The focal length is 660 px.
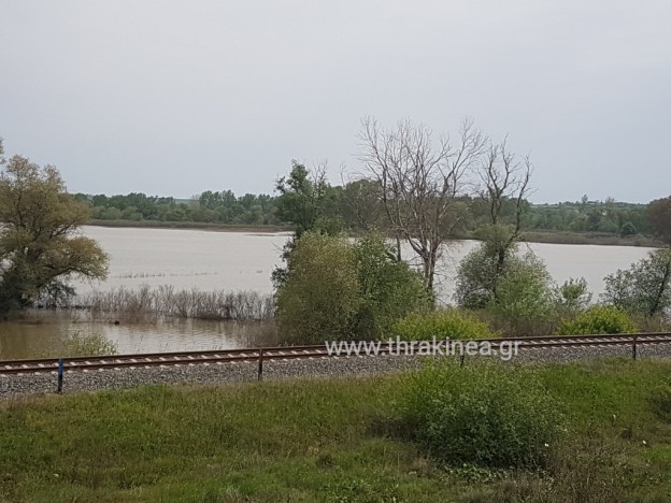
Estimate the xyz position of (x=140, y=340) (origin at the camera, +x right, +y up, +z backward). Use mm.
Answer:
(-10227, -4648, -34469)

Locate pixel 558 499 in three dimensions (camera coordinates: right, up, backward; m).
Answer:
(2.69, -2.99, -7.93)

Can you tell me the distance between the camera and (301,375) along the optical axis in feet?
50.2

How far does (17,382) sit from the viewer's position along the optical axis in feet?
44.1

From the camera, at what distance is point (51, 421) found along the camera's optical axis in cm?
1134

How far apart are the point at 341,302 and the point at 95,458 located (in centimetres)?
1778

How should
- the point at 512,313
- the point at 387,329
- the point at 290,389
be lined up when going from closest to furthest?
the point at 290,389, the point at 387,329, the point at 512,313

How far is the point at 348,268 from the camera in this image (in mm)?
28391

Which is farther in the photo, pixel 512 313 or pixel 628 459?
pixel 512 313

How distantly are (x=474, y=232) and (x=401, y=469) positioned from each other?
3524cm

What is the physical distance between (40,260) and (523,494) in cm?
4555

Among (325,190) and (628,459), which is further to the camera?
(325,190)

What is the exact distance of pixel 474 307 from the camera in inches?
1644

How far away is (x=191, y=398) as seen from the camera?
12.9 metres

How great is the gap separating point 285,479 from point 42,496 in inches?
132

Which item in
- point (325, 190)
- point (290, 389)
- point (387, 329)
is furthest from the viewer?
point (325, 190)

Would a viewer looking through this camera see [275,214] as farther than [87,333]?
Yes

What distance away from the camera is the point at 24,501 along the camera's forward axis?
8.67m

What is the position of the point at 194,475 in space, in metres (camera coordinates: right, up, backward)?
(-2.15, -3.41, -10.00)

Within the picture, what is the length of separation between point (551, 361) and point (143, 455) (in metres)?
11.6

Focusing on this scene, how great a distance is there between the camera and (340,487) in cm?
955

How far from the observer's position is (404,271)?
30375 mm

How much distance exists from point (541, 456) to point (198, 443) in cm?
585
